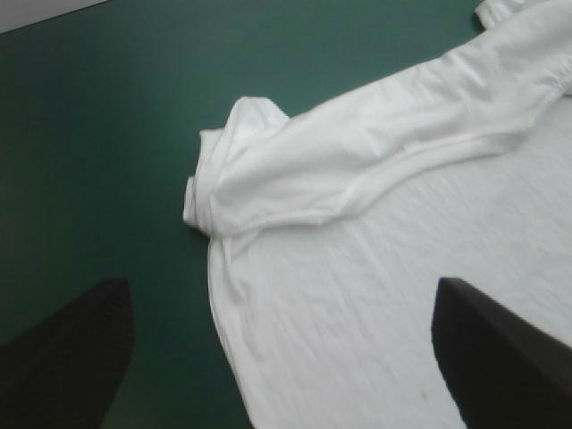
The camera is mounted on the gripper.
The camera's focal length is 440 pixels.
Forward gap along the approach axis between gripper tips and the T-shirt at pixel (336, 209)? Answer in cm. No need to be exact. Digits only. 24
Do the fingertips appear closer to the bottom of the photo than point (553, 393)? no
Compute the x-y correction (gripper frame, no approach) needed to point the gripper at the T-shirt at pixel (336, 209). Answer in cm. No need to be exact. right: 5; down: 7
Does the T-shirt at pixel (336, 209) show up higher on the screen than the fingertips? yes
